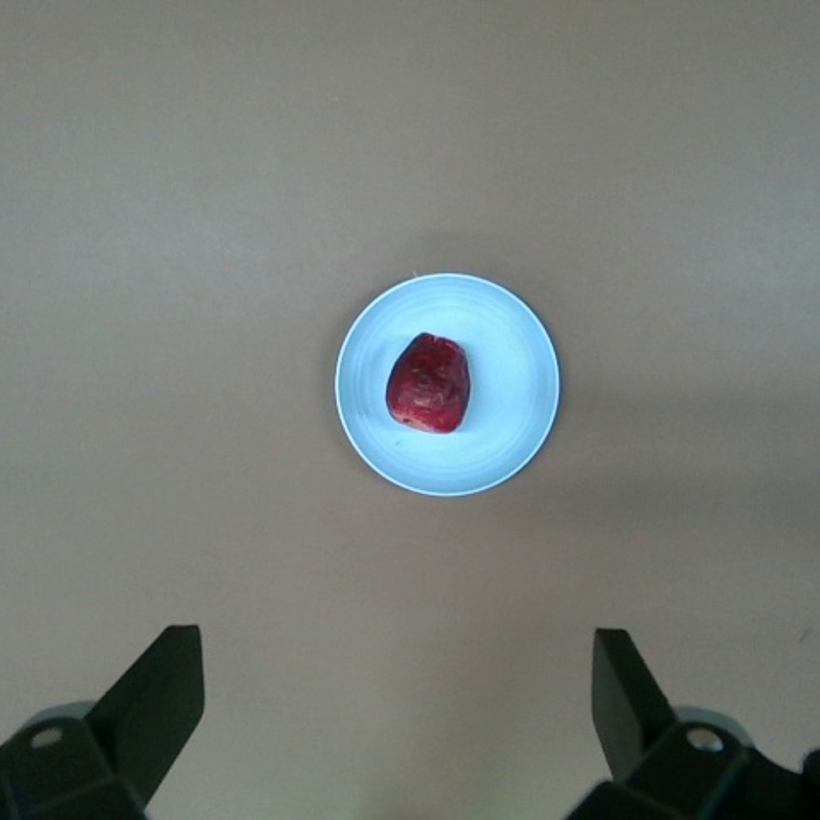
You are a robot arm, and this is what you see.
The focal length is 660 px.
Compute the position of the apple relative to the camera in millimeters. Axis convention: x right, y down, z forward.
(-8, -25, 523)
